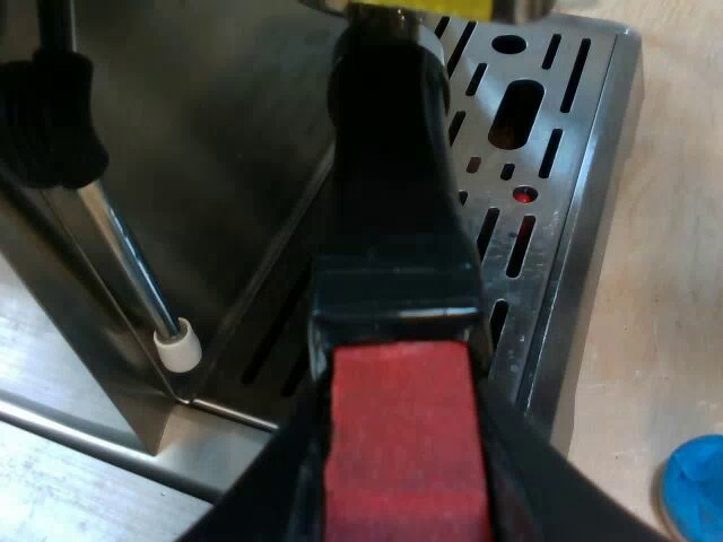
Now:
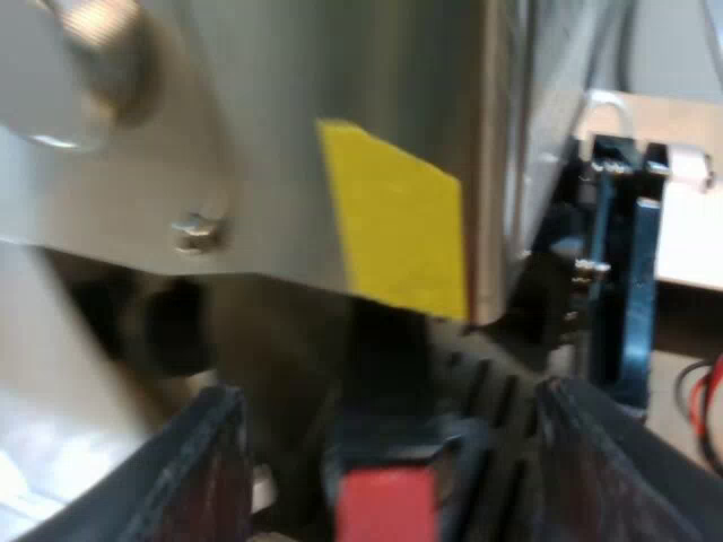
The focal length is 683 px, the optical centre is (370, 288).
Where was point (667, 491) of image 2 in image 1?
on the gripper
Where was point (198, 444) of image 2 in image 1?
on the gripper
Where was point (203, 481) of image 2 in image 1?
on the gripper
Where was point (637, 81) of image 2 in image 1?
out of view
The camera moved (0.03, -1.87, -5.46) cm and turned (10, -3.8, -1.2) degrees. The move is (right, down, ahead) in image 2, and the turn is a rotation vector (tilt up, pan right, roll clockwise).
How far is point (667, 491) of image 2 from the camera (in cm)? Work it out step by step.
In image 1: it moves with the camera, so can't triangulate
Depth by eye ≈ 8.1 cm
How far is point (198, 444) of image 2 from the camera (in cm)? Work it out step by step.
In image 1: it moves with the camera, so can't triangulate
Depth by eye ≈ 9.9 cm
